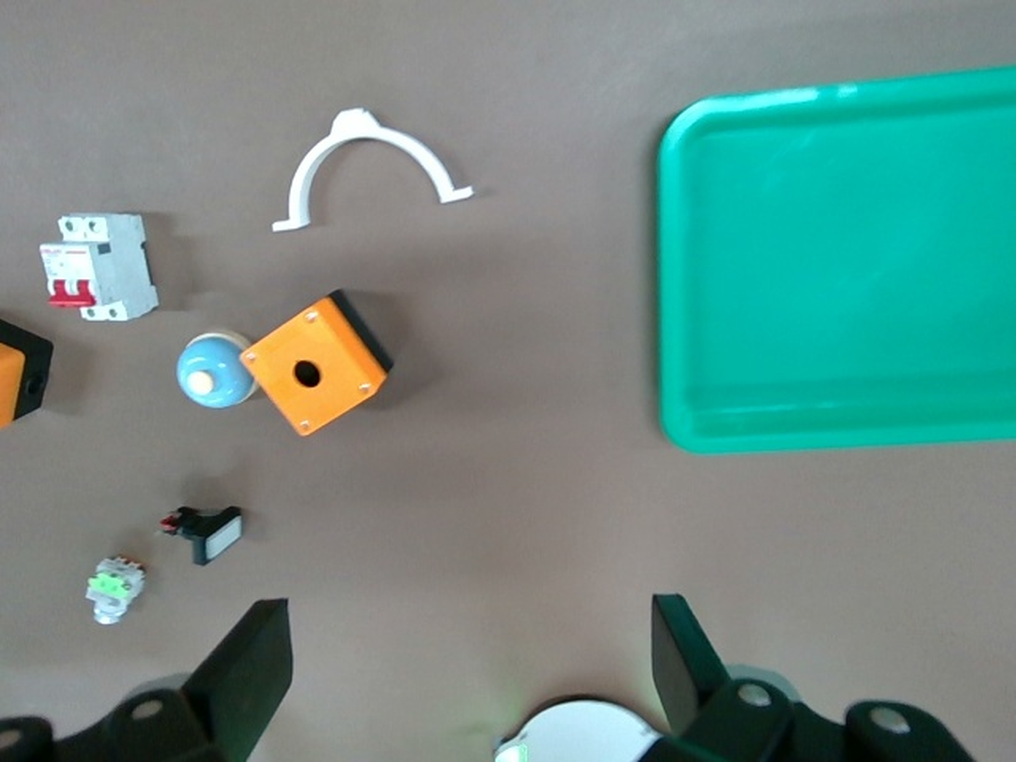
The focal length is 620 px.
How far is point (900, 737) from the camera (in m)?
0.091
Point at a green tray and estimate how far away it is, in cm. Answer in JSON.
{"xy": [837, 218], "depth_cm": 45.1}
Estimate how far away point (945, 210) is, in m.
0.444
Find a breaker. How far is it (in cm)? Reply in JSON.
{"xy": [97, 269], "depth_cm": 43.7}
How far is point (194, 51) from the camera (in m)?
0.437
